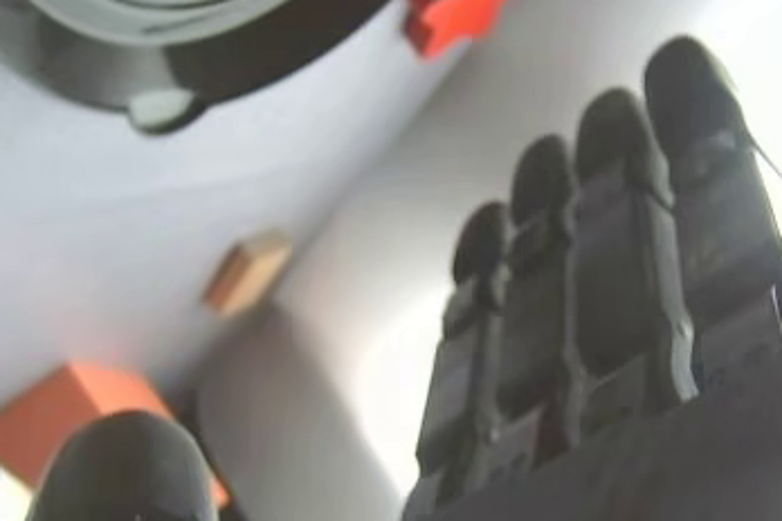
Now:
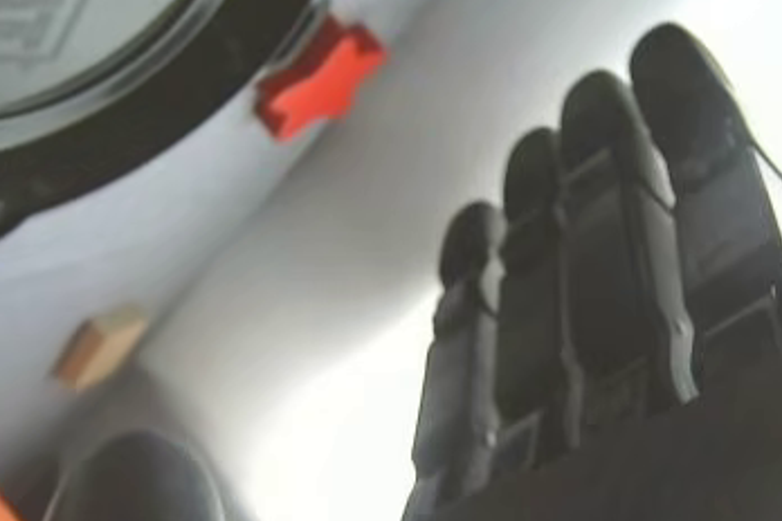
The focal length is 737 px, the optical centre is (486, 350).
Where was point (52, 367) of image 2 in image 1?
[205, 289]
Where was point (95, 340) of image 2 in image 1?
[243, 264]
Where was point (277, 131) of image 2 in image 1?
[423, 49]
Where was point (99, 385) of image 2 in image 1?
[242, 314]
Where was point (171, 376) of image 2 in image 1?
[304, 311]
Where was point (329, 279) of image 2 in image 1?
[460, 210]
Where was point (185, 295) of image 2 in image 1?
[322, 228]
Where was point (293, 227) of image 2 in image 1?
[427, 158]
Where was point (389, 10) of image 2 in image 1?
out of view
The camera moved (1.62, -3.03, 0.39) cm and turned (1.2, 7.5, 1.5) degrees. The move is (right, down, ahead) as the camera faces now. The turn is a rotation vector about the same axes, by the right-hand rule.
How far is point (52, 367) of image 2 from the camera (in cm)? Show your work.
Match in image 1: (205, 289)
Lens distortion: small
Corrected for the turn = (205, 289) rotated by (-1.2, -7.5, -1.5) degrees = (87, 310)
Disparity in y = 310 - 367 = -57 px
Pixels from centre = 310 - 350 = -40 px
Depth = (focal length · move down - pixels from centre · move ahead) / disparity = (737 · (-3.03) - (-40) · 0.39) / (-57) = (-2233.11 - (-15.6)) / (-57) = -2217.51 / (-57) = 38.9 cm
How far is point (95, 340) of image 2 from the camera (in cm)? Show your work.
Match in image 1: (243, 264)
Lens distortion: small
Corrected for the turn = (243, 264) rotated by (-1.2, -7.5, -1.5) degrees = (129, 283)
Disparity in y = 283 - 340 = -57 px
Pixels from centre = 283 - 350 = -67 px
Depth = (focal length · move down - pixels from centre · move ahead) / disparity = (737 · (-3.03) - (-67) · 0.39) / (-57) = (-2233.11 - (-26.13)) / (-57) = -2206.98 / (-57) = 38.7 cm
